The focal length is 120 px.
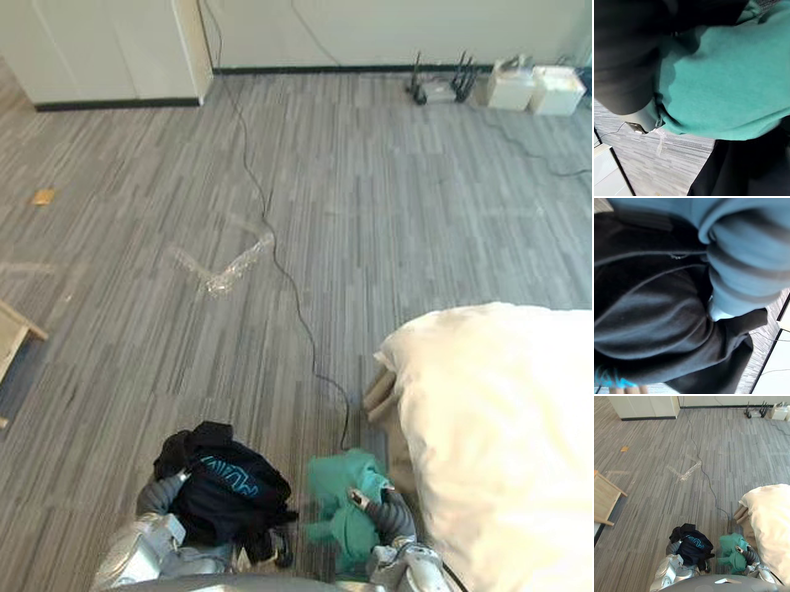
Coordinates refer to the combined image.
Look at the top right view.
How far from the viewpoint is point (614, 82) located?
7.7cm

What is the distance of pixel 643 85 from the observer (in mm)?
90

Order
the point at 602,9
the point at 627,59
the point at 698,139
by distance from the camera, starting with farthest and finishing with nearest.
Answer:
1. the point at 698,139
2. the point at 627,59
3. the point at 602,9

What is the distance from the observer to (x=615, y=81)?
7.6 cm

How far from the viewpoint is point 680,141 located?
1.197 metres

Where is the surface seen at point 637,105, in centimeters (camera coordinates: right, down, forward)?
(-4.7, 0.6, 10.1)

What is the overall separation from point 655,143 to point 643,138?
0.205m

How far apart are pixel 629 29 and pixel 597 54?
30 mm

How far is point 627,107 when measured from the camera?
3.89 inches

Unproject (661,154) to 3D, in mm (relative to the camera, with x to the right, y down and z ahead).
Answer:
(-360, 676, 1405)

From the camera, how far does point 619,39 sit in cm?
7.7

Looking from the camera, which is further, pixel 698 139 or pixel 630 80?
pixel 698 139

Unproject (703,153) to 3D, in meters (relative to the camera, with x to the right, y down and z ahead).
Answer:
(0.103, 0.498, 1.109)

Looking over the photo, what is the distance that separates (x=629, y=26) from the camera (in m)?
0.078

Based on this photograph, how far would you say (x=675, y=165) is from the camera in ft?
4.395

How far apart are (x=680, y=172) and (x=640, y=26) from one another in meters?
1.543

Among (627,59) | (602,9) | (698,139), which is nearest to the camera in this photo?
(602,9)

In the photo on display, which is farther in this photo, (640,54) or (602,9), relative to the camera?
(640,54)

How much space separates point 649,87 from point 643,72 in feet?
0.095

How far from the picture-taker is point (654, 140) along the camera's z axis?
138.8 centimetres

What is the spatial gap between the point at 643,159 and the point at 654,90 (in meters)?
1.856

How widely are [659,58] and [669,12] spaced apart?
0.041m

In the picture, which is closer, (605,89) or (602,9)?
(602,9)
